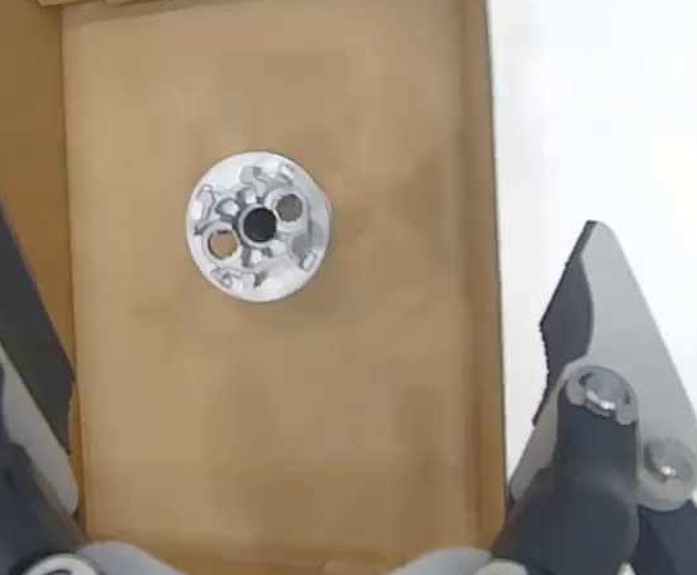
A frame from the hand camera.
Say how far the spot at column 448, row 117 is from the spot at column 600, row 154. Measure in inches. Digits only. 2.5
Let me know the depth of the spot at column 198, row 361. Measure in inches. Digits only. 12.0
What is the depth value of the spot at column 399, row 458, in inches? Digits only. 11.8
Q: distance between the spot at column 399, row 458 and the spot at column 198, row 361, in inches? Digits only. 4.1
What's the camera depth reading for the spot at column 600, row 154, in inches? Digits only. 10.6
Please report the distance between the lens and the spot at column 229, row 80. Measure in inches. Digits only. 11.0
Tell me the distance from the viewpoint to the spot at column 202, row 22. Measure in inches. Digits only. 10.8
